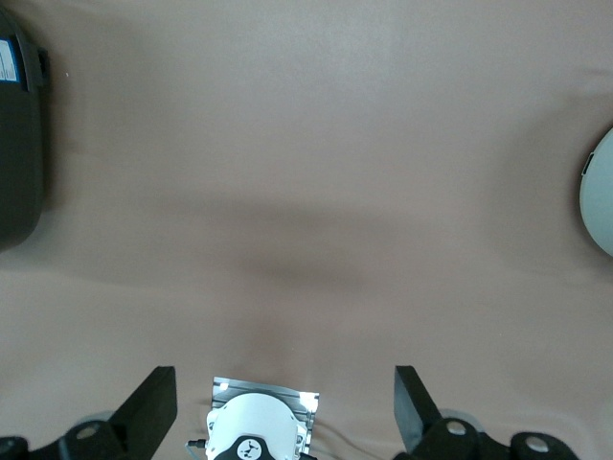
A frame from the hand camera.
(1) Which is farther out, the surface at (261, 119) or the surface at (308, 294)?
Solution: surface at (308, 294)
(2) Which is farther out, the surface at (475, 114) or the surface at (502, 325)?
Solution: surface at (502, 325)
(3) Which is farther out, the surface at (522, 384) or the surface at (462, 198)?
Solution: surface at (522, 384)
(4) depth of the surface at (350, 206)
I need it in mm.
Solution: 557
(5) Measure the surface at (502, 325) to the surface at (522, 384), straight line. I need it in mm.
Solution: 133
